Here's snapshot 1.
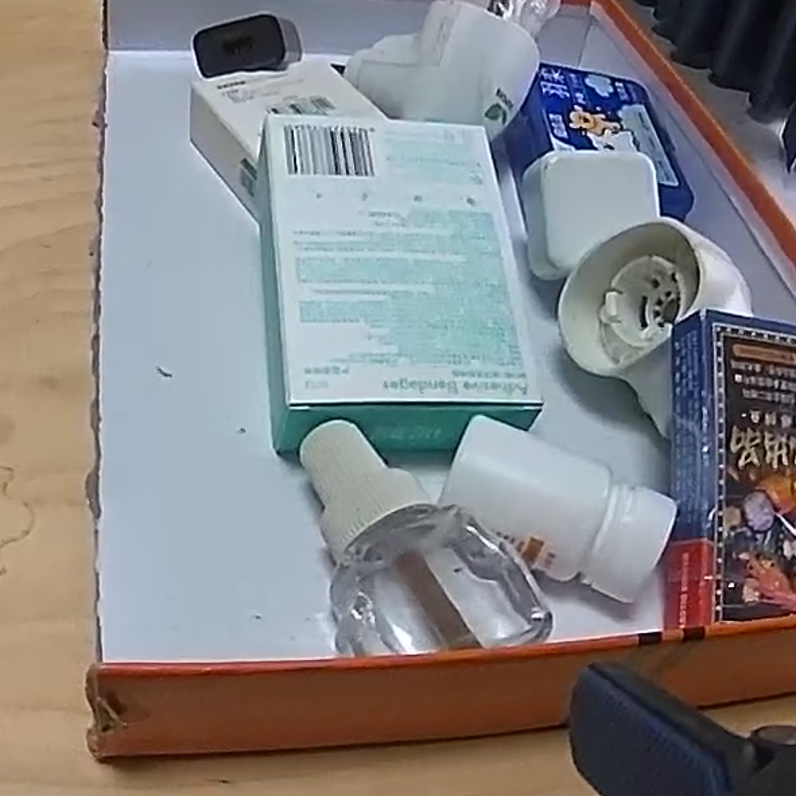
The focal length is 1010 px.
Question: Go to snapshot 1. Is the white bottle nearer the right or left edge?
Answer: Right

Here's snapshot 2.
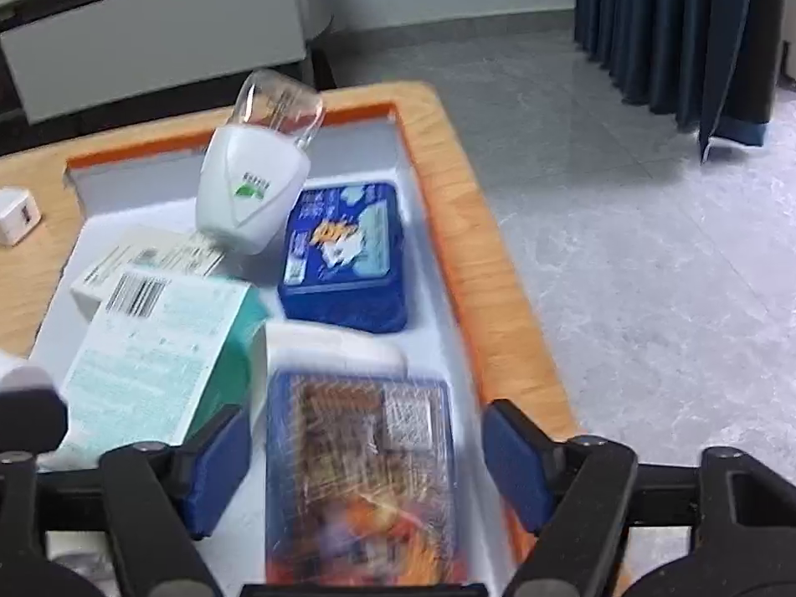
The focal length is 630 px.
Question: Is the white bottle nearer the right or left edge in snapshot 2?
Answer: Left

